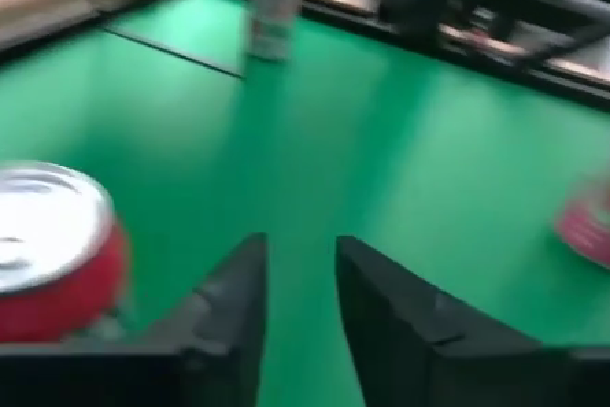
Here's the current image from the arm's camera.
Prompt: The red can located at x=13, y=258 left of the gripper?
Response: yes

Prompt: In the gripper's own frame, what's the up/down move from the current aim to the red can located at x=13, y=258, in millimeters? Roughly is fine.
Response: down: 4 millimetres

Prompt: Depth of the red can located at x=13, y=258 from the viewer, in millimeters? Roughly is fine.
Response: 114 millimetres

